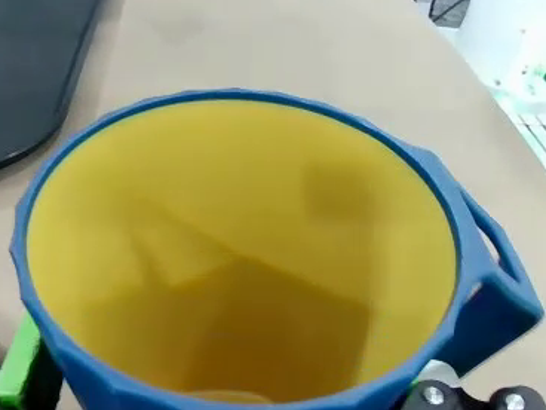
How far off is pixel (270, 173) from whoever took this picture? 0.126 m
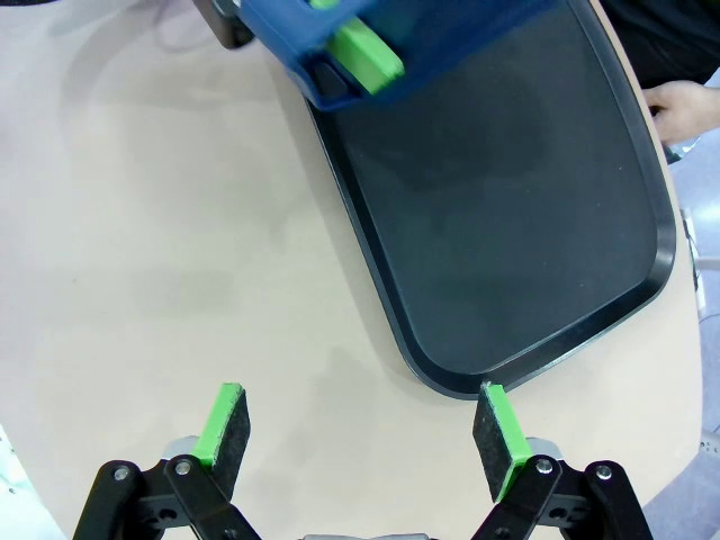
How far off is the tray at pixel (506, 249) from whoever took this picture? 0.254 m
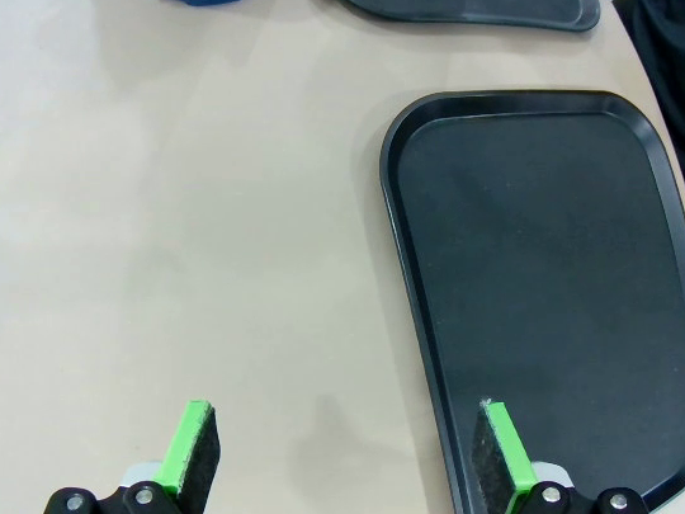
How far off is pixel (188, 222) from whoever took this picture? 0.261 m
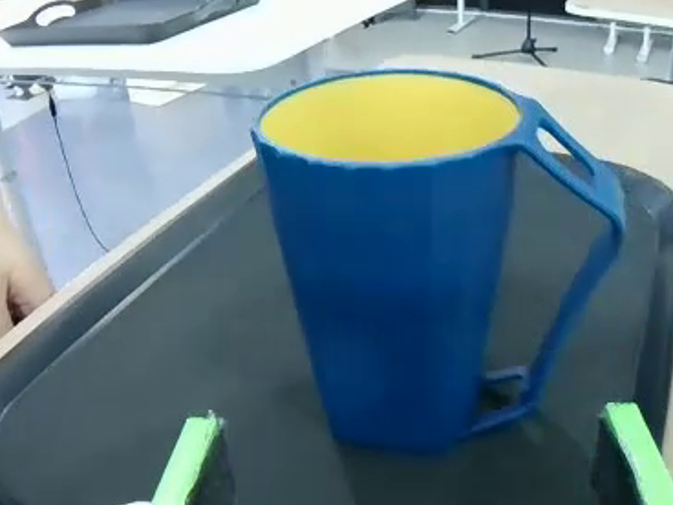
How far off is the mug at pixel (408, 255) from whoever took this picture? 0.175 m
